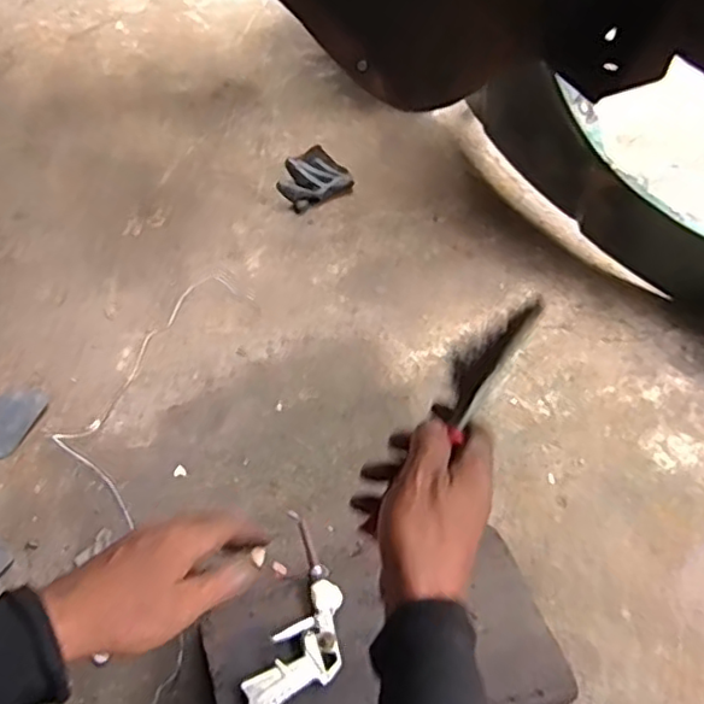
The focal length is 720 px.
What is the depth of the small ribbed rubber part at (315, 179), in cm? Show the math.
Opposite edges: (282, 196), (343, 167)
True size ≈ 12.2 cm
Size in the image = √((343 − 282)² + (196 − 167)²) = 68 px
Distance = focal length × true size / size in the image = 720 × 12.2 / 68 = 129.2 cm
